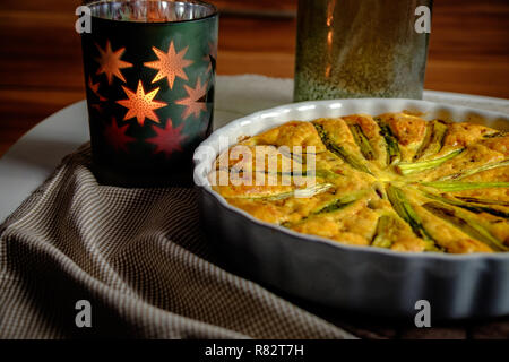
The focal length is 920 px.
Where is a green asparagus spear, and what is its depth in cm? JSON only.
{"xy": [425, 163], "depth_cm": 75.1}
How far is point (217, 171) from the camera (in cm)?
71.2
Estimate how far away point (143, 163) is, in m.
0.740
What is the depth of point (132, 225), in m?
0.720
